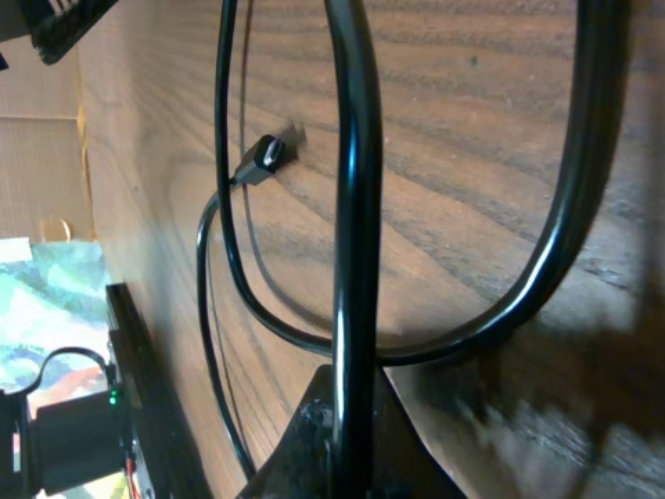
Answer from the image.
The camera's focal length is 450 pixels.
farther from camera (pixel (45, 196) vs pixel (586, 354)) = Pixel (45, 196).
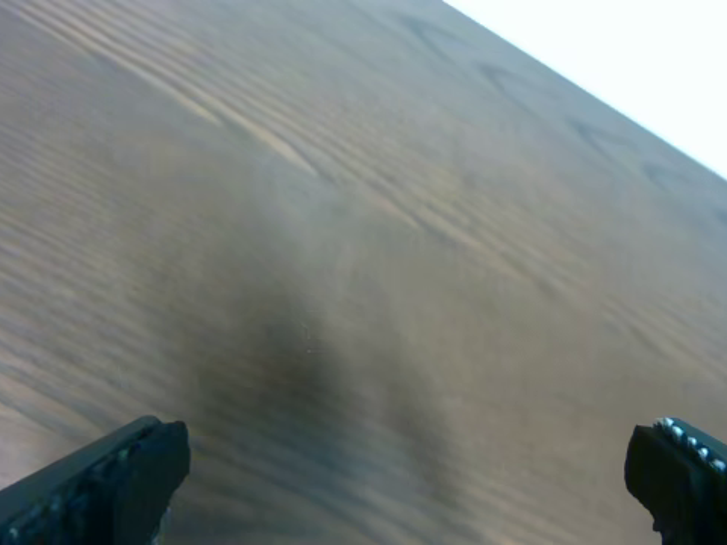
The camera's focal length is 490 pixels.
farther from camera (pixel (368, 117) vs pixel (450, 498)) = Pixel (368, 117).
